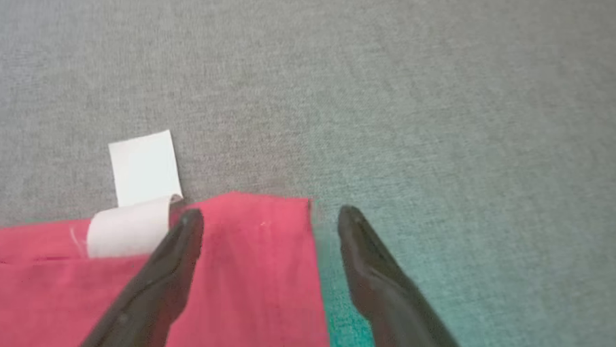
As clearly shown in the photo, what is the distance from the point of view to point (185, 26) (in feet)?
0.54

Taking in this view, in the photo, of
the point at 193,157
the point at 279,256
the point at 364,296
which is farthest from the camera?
the point at 193,157

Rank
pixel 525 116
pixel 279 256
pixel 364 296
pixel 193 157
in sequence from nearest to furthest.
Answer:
1. pixel 364 296
2. pixel 279 256
3. pixel 193 157
4. pixel 525 116

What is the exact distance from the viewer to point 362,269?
86mm

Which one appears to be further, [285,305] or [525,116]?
[525,116]

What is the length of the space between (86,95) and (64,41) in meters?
0.04

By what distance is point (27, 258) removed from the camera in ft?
0.33

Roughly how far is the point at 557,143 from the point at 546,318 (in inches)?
2.95

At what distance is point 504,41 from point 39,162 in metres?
0.22

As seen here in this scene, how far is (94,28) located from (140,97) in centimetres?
5.4

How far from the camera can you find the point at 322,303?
10.7cm

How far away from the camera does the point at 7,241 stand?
4.02 inches

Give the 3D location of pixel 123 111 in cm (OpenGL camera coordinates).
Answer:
(-8.0, 2.7, -13.8)

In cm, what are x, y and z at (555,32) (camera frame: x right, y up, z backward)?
(12.7, 7.3, -18.9)

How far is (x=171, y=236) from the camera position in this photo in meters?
0.09

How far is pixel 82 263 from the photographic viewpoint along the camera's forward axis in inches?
4.04

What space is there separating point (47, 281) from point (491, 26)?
0.23 metres

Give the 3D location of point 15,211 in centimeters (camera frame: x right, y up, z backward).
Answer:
(-11.3, -1.5, -11.4)

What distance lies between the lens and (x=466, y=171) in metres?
0.14

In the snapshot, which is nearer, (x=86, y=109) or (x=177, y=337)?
(x=177, y=337)

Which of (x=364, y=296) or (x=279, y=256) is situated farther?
(x=279, y=256)

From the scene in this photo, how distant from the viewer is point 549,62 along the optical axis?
0.18 meters
